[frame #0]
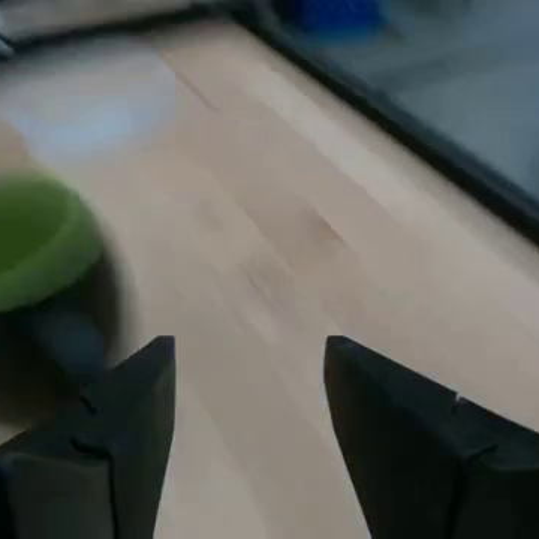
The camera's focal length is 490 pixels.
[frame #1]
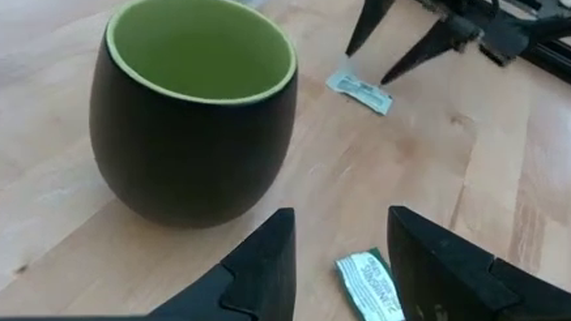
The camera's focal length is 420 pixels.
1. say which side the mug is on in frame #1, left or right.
left
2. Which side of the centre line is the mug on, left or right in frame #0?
left
